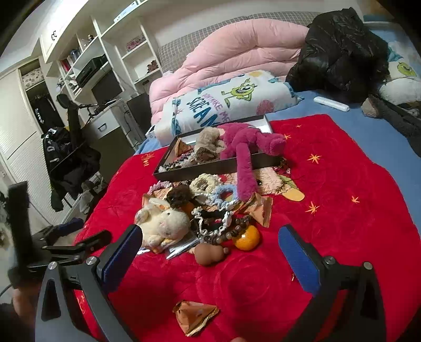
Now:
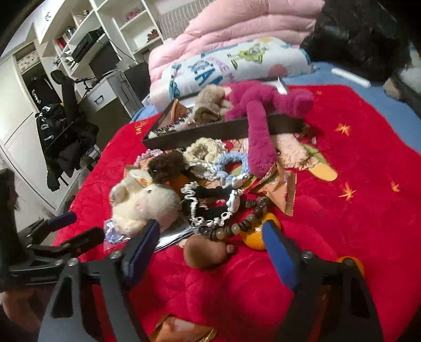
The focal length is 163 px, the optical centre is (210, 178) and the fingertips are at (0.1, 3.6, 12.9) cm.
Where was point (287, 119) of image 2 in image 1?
[268, 157]
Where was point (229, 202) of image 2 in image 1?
[224, 220]
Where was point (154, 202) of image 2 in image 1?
[172, 221]
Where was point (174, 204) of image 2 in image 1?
[186, 222]
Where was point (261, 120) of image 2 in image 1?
[246, 160]
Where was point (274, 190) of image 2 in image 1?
[254, 210]
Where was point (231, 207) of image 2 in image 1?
[225, 223]
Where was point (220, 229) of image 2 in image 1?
[218, 237]
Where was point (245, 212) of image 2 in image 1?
[235, 226]
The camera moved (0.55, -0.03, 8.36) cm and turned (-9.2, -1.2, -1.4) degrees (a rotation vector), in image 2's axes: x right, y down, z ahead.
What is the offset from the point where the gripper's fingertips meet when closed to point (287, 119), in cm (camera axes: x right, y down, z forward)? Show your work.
Same point in image 1: (268, 157)
Lens distortion: too large to triangulate
Estimated depth: about 21.9 cm
Right of the camera: about 12.1 cm
Down from the camera: about -9.1 cm
From the fingertips = (right, down, depth) - fingertips = (12.1, -9.1, 21.9) - (0.1, 3.6, 12.9) = (12.0, -12.7, 9.0) cm
Between the fingers? no
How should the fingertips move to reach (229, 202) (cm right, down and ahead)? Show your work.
Same point in image 1: (224, 220)
Lens distortion: small
Without the rotation = (224, 220) rotated by (9.2, 1.2, 1.4) degrees = (226, 193)
Shift in y = 193 - 202 = -9 px, too small to triangulate
Estimated depth: about 16.6 cm
Right of the camera = (x - centre x) * depth / focal length = (229 - 210) * 16.6 / 163 = 1.9 cm
Down from the camera = (y - centre y) * depth / focal length = (202 - 178) * 16.6 / 163 = 2.4 cm
From the fingertips = (right, down, depth) - fingertips = (1.9, 2.4, 16.6) - (0.1, 3.6, 12.9) = (1.8, -1.2, 3.7) cm
Between the fingers? no
